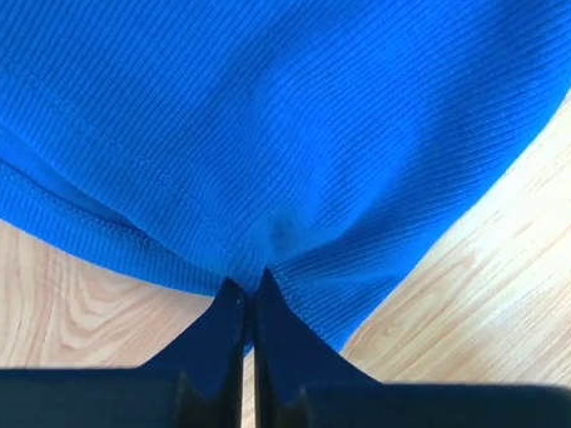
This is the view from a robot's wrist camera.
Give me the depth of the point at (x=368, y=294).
It's about 0.147 meters away.
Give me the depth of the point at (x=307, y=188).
It's about 0.126 meters away.
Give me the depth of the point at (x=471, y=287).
It's about 0.157 meters away.
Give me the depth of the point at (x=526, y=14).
It's about 0.108 meters away.
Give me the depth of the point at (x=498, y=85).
It's about 0.116 meters away.
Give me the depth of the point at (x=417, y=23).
It's about 0.110 meters away.
